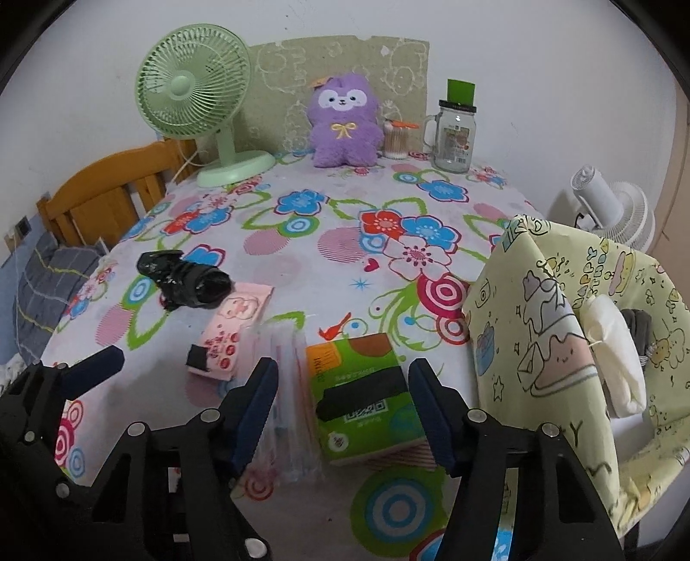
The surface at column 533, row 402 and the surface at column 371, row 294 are 15.5 cm apart.
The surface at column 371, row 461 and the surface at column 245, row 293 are 16.3 cm apart.
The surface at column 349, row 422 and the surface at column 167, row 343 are 16.6 cm apart.
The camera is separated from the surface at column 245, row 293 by 21.6 cm.
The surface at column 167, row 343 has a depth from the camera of 18.8 cm.
